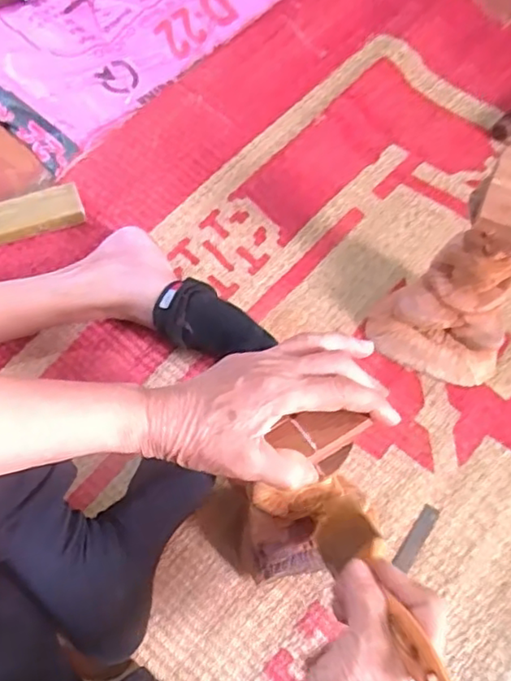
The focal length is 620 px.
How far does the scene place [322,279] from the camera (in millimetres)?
647

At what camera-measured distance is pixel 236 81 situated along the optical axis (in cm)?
75.0

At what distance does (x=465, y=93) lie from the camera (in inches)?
30.63

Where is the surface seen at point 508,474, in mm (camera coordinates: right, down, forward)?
(222, 124, 573)

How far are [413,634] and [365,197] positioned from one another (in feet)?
1.55

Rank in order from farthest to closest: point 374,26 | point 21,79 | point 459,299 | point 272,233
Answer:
1. point 374,26
2. point 21,79
3. point 272,233
4. point 459,299

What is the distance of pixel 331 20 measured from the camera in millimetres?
796

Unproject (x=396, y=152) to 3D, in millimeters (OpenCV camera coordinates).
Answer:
(146, -194, 734)

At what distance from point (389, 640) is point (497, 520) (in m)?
0.24

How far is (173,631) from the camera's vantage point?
0.47 meters

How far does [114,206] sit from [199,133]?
127 mm

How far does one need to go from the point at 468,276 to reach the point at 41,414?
390 mm

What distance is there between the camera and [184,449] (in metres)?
0.36

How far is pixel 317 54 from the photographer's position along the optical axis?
778 mm

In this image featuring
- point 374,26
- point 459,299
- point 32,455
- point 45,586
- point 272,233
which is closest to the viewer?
point 32,455

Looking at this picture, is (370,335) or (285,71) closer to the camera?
(370,335)

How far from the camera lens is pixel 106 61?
74.2 cm

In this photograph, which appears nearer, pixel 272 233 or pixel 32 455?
pixel 32 455

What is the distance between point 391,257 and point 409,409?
16.6 centimetres

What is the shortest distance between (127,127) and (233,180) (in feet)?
0.46

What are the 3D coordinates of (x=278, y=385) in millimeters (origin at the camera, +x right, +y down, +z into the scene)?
(12, 29, 373)

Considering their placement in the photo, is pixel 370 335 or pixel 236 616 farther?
pixel 370 335

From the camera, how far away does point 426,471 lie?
0.57 m
